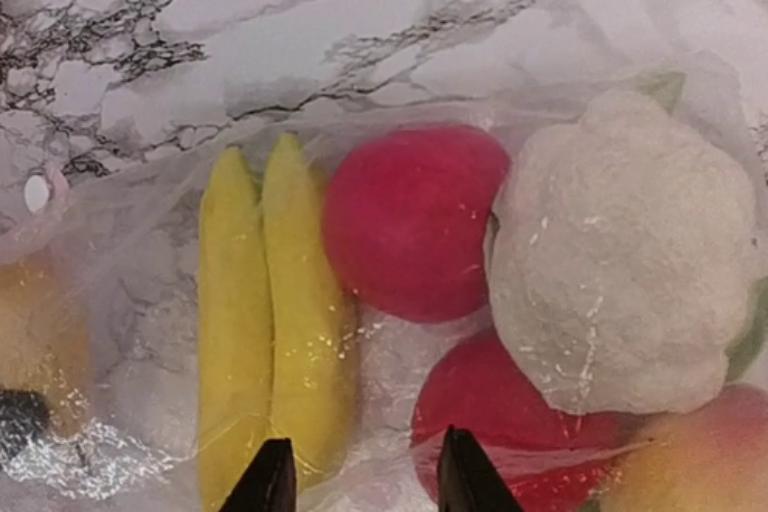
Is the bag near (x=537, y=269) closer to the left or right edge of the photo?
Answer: right
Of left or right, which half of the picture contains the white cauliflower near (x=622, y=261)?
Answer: right
